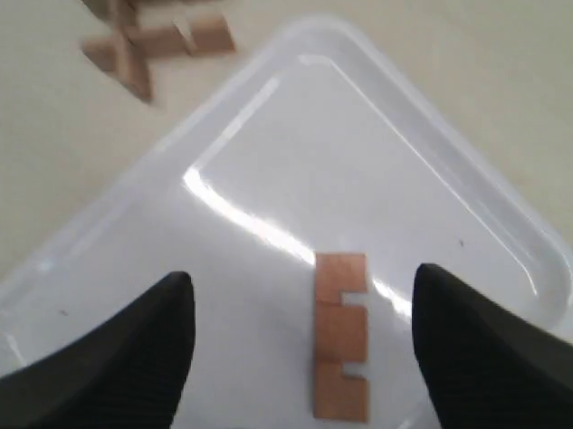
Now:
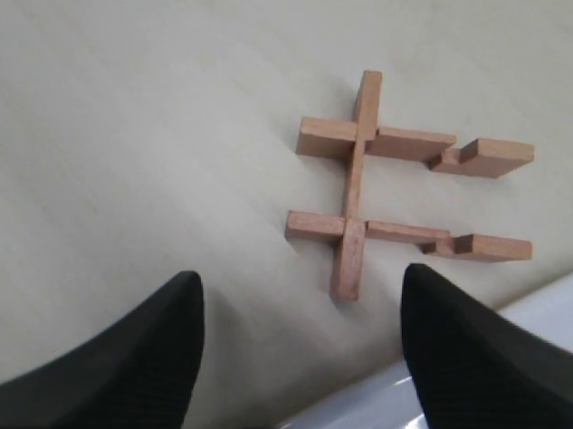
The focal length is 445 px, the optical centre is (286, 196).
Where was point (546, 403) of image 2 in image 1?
on the gripper
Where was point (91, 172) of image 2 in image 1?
out of view
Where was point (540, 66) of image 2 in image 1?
out of view
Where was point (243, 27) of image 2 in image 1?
out of view
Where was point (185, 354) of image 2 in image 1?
on the gripper
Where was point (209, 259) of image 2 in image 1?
[71, 106]
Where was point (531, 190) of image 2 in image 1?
[261, 11]
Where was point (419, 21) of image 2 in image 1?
out of view
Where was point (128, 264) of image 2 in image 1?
[25, 122]
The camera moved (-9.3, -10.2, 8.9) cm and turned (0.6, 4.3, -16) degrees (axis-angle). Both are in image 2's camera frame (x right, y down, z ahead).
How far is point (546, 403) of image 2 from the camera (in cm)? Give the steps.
Same point in image 1: it moves with the camera, so can't triangulate
Estimated depth ≈ 5.6 cm
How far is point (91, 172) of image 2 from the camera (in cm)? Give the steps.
Same point in image 1: out of view, so can't triangulate
Estimated depth ≈ 15.7 cm
